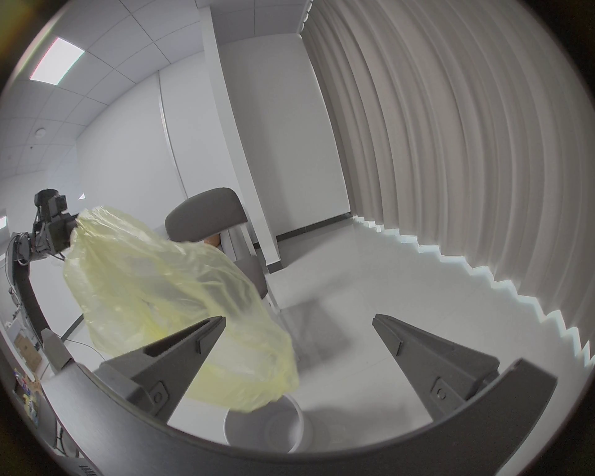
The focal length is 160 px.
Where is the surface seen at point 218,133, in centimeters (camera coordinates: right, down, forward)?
(-92.6, -122.8, 157.3)

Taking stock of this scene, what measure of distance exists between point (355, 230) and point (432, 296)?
1227 mm

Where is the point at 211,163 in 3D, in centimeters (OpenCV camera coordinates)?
(-100.8, -88.4, 165.6)

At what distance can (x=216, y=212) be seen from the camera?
691 mm

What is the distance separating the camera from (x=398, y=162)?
1.07 m

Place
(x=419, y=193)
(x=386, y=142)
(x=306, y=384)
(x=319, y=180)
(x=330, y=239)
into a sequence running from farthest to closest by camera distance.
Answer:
(x=319, y=180)
(x=330, y=239)
(x=386, y=142)
(x=419, y=193)
(x=306, y=384)

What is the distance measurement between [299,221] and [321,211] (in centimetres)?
32.1

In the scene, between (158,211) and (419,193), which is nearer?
(419,193)

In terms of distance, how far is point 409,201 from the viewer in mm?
1132

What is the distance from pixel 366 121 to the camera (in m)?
1.22

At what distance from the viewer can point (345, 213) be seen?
2.21 metres

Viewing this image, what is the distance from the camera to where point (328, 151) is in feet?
6.26

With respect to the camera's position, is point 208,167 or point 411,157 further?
point 208,167

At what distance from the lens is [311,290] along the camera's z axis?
1068 millimetres

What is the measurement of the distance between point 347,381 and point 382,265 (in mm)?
814

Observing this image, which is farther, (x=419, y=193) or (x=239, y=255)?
(x=239, y=255)

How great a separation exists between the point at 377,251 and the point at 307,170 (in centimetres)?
129.0

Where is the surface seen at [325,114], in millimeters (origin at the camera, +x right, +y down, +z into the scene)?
(372, -1607, 1765)

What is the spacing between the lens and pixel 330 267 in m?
1.26

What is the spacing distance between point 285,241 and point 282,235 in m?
0.10

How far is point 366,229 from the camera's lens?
175.2cm

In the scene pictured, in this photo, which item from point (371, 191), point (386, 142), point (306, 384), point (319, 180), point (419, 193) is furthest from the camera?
point (319, 180)

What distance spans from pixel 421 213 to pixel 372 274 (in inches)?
23.39
